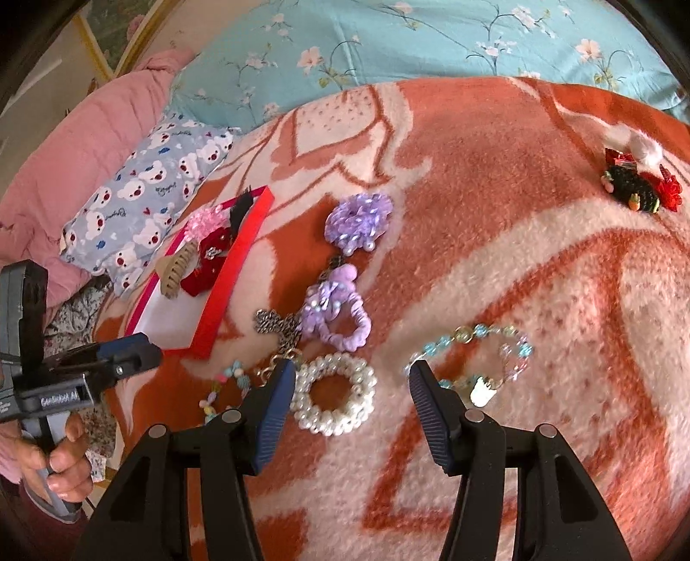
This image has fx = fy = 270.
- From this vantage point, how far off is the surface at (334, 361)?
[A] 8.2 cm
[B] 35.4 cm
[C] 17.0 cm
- C
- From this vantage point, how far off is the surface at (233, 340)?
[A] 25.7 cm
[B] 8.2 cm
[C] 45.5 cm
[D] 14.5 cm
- A
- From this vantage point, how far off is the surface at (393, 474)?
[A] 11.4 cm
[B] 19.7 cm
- A
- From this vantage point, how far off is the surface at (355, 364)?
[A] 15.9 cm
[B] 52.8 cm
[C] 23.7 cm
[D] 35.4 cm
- A
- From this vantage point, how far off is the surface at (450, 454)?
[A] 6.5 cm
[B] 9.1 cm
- A
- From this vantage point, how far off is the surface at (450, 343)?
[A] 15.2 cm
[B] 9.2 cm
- A
